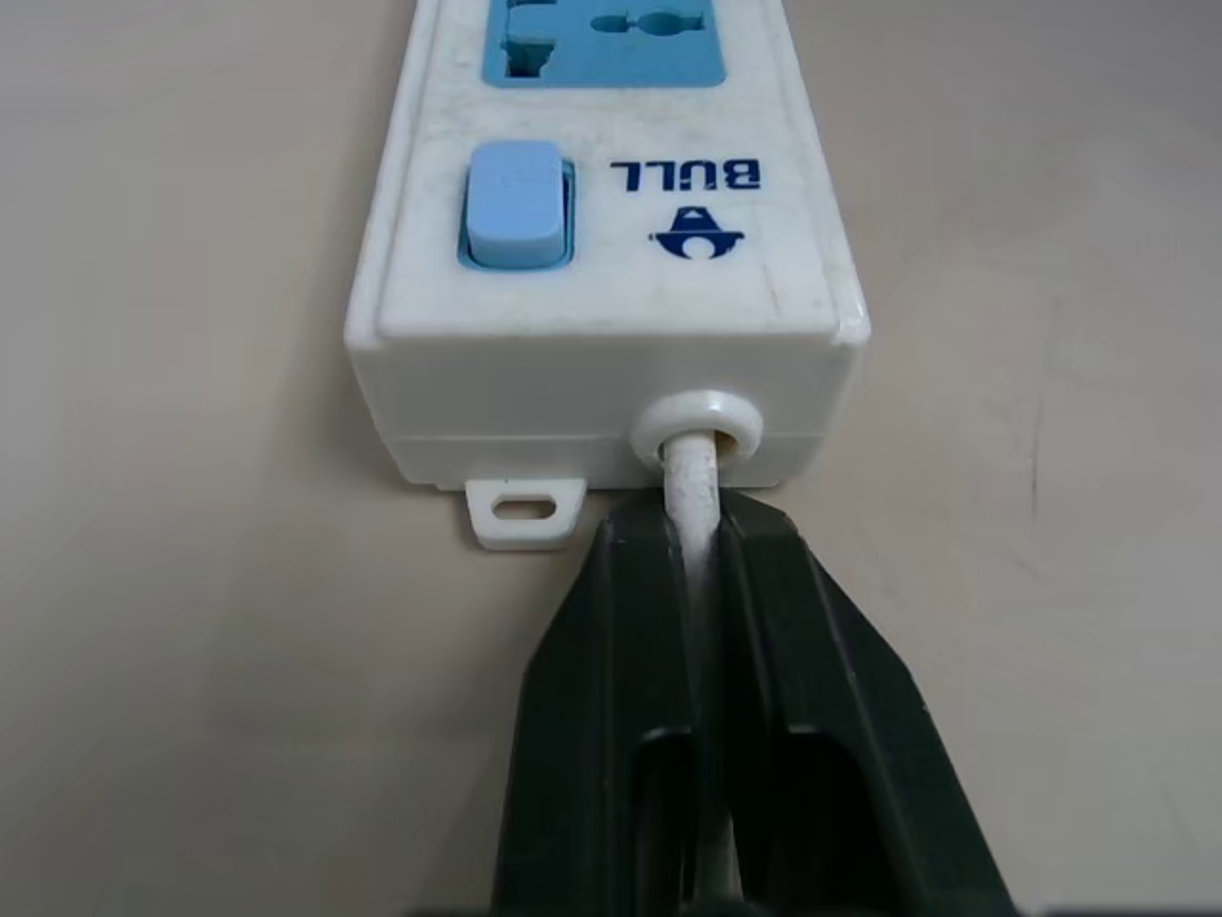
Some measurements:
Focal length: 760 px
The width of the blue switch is 0.012 meters.
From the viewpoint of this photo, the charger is 0.090 meters away.
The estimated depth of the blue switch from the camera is 0.093 meters.
